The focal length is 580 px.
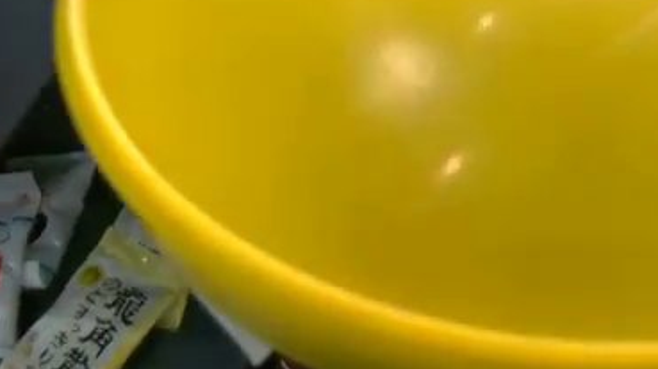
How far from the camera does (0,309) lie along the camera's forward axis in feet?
2.179

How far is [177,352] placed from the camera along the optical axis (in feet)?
1.942

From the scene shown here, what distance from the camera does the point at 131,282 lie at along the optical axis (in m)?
0.631

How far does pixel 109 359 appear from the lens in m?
0.582

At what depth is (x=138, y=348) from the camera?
60.5cm

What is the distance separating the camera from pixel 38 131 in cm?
77.7

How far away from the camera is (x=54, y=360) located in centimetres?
60.3

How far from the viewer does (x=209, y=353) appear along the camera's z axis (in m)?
0.579
